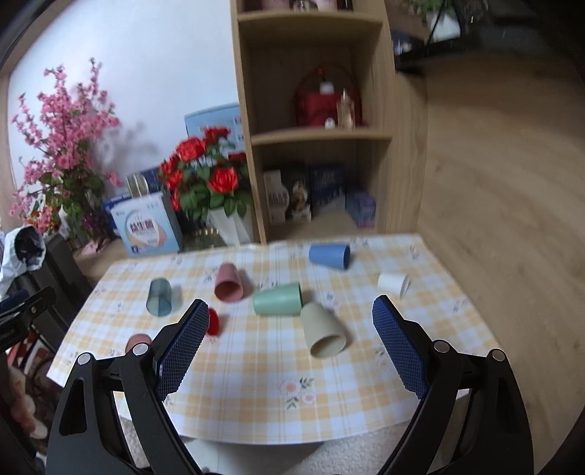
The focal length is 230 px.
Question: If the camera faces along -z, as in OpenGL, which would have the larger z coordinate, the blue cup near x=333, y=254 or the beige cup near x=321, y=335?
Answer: the beige cup

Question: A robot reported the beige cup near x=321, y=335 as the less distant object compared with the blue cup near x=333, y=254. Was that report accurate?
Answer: yes

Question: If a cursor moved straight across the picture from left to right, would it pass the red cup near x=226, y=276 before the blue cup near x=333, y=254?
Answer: yes

